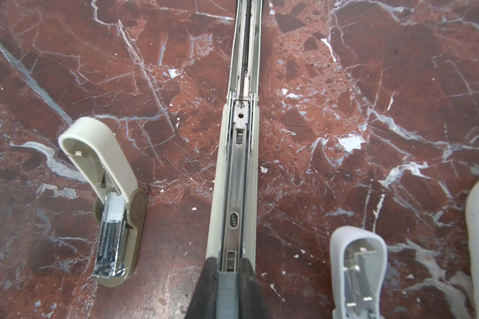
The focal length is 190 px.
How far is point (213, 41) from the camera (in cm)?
19.6
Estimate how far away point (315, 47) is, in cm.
18.9
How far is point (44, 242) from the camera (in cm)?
15.5
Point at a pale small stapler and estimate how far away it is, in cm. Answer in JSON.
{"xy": [89, 144], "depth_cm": 9.9}
